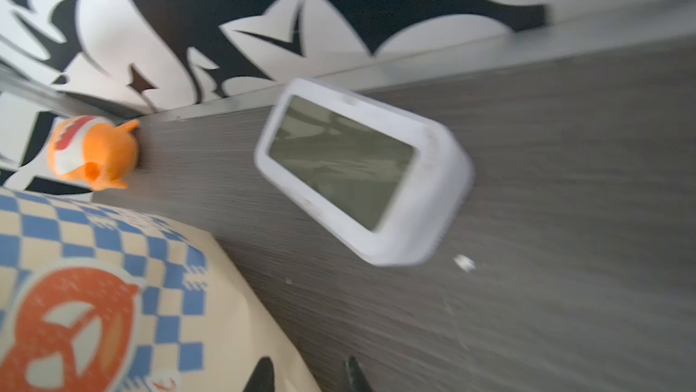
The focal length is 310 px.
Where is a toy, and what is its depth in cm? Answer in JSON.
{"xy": [92, 149], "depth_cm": 49.3}
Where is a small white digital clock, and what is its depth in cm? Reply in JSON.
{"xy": [370, 166], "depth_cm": 16.8}
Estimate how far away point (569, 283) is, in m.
0.141
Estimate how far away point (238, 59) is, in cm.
32.6
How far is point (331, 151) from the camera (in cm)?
18.9
